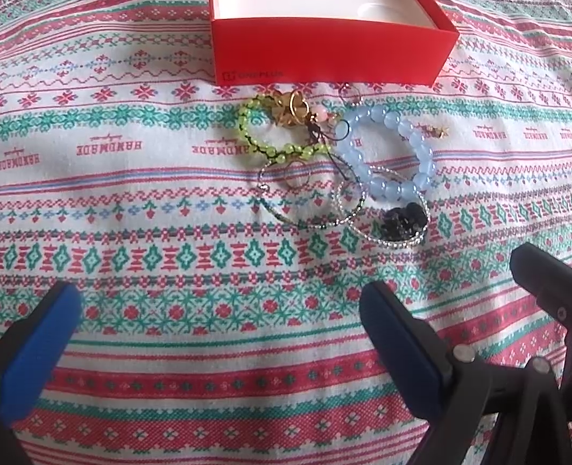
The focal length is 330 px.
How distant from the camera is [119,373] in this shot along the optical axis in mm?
136

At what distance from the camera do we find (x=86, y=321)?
0.14 meters

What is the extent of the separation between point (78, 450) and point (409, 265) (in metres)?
0.21

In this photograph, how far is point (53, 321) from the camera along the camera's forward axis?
0.08 metres

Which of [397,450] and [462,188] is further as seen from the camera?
[462,188]

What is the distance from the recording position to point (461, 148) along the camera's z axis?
217 millimetres

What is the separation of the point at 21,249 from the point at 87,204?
50 mm

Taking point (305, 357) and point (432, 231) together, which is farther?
point (432, 231)

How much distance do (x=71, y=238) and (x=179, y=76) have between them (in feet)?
0.44

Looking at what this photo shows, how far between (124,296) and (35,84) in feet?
0.57

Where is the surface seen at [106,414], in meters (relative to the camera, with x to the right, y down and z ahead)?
(-0.081, 0.094, 0.128)

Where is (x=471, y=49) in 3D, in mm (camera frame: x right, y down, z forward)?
(199, -171, 260)

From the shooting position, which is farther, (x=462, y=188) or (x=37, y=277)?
(x=462, y=188)

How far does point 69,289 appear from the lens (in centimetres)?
9.2

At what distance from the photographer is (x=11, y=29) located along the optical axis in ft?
0.65

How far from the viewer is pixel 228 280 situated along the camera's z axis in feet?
0.54

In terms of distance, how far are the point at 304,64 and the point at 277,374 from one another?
0.618 feet

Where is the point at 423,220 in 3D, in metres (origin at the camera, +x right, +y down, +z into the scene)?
(0.085, -0.005, 0.193)

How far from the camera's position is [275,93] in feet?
0.70

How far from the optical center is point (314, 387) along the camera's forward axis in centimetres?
14.7

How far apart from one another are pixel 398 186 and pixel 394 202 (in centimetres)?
1.0
